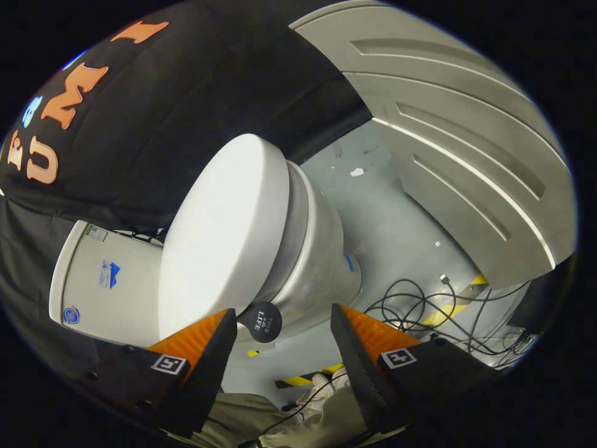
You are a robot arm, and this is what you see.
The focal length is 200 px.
[request] how far is the point at (192, 136) from the point at (214, 85) in real life
(A) 28.7 cm (B) 47.1 cm
[reply] (A) 28.7 cm
[request] camera to the point at (134, 252) longer than camera to the point at (214, 85)?
(A) No (B) Yes
[reply] (A) No
[request] Estimate the distance from the camera to the point at (428, 280).
(A) 72.6 cm (B) 47.0 cm
[reply] (B) 47.0 cm
[request] Using depth, how far is the point at (134, 252) from the point at (239, 104)?
(A) 132.9 cm (B) 75.2 cm (C) 415.4 cm (D) 234.9 cm
[reply] (B) 75.2 cm
